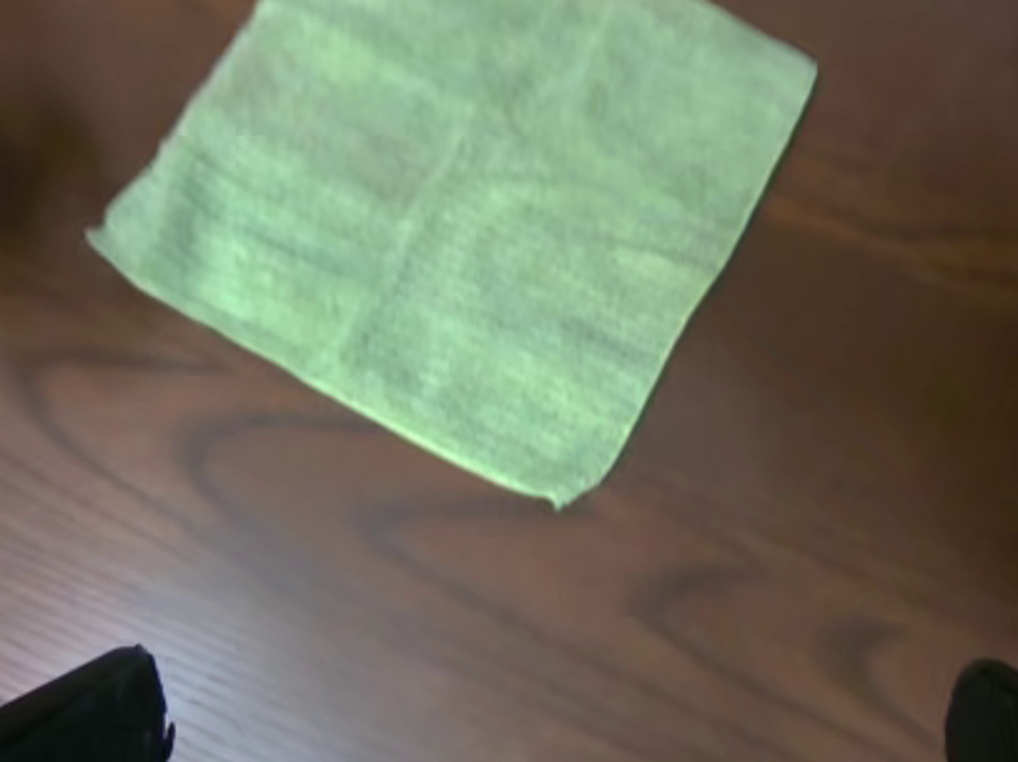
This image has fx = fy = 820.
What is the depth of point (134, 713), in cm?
9.0
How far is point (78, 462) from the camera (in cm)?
39.5
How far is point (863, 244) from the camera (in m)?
0.430
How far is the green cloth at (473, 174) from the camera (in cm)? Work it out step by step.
Physical size ≈ 29.0 cm
Edges: (233, 40), (698, 299)
Apparent size = √((698 - 233)² + (299 - 40)²) = 532 px
Distance = focal length × physical size / apparent size = 820 × 29.0 / 532 = 44.7 cm
